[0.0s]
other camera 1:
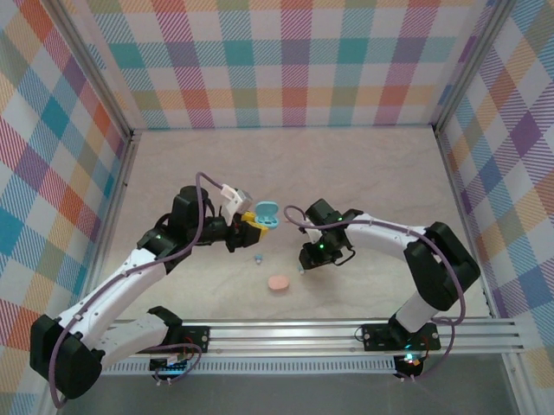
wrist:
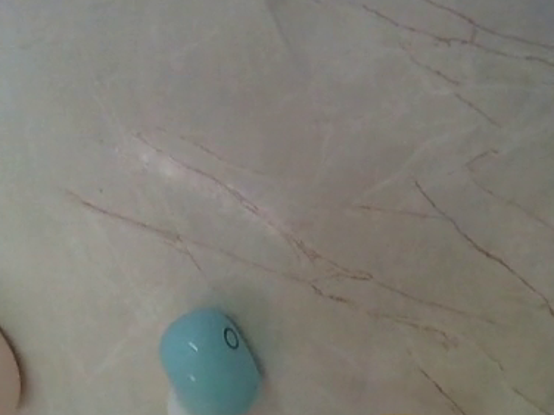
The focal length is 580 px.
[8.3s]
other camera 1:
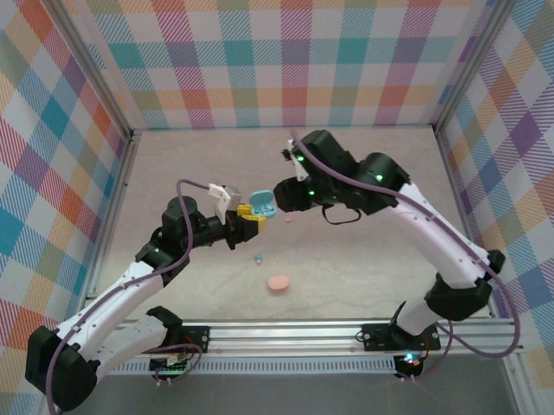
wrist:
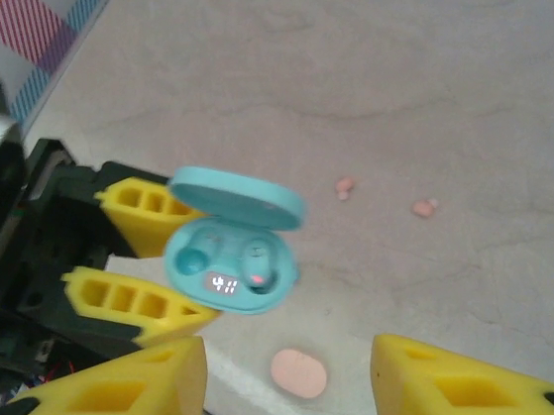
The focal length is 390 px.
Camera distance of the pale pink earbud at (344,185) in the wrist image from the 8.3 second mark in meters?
0.433 metres.
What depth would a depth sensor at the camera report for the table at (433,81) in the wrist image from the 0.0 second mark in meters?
0.086 metres.
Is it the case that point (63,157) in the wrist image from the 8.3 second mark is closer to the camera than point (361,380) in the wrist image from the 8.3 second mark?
Yes.
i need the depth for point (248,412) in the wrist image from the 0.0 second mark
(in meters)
0.117 metres.
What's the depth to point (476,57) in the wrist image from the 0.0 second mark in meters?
0.083 metres.
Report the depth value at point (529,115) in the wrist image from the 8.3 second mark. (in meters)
0.408 metres.
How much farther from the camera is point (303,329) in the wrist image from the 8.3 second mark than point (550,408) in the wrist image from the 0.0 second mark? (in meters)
0.328 metres.
